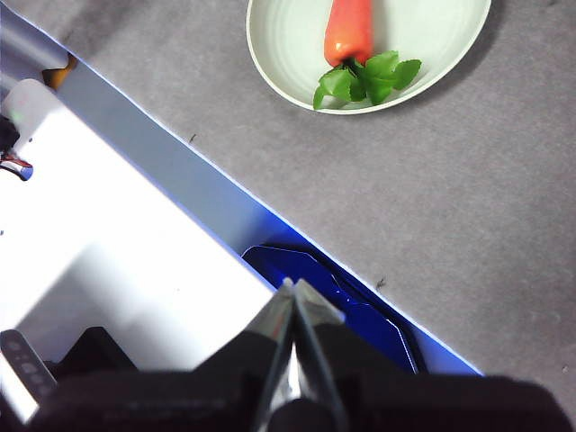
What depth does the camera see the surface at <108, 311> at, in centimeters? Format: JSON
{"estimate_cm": 38.6}

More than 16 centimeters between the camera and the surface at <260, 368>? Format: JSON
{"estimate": false}

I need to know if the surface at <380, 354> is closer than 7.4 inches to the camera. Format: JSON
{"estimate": true}

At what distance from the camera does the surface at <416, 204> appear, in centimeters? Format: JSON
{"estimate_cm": 31.0}

